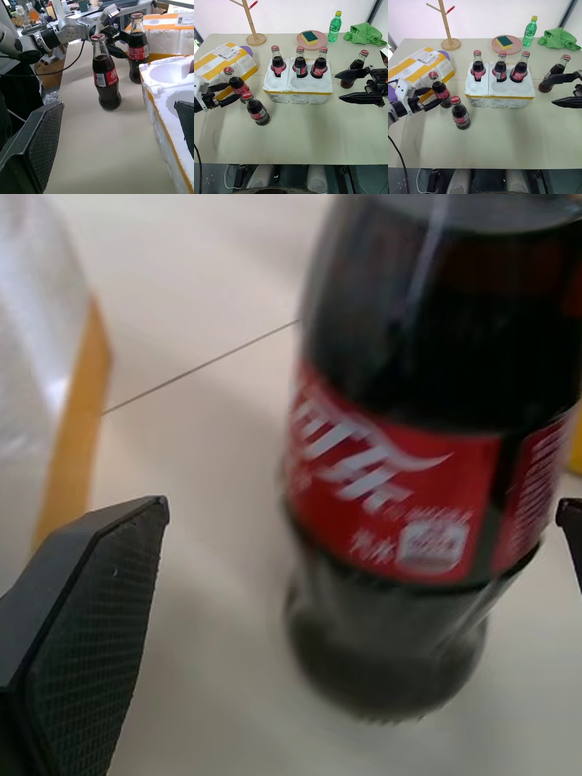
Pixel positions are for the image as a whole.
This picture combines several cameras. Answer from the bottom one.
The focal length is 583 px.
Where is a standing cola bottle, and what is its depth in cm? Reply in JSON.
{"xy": [428, 427], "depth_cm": 8.3}
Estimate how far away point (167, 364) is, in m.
0.268
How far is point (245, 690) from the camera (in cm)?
16.7
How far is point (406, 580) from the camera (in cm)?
10.2
